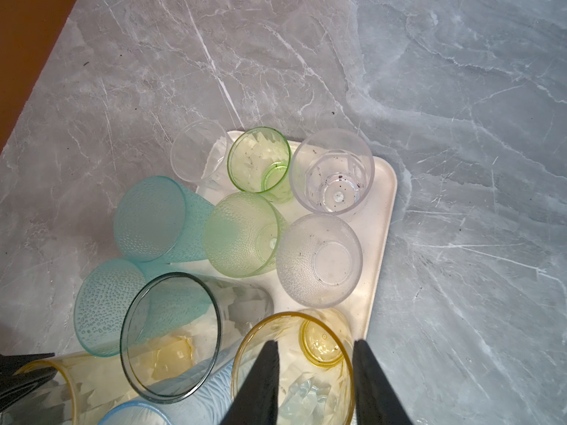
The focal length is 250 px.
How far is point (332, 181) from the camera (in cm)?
32.4
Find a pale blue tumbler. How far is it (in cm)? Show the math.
Position in the image: (161, 217)
Endpoints: (114, 213), (204, 226)
Span in the image = √((204 - 114)² + (226 - 213)²) = 91 px
Real span ≈ 8.6 cm
Distance from the camera = focal length × real span / span in the image = 250 × 8.6 / 91 = 23.6 cm
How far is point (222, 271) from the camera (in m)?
0.227
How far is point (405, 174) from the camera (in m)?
0.320
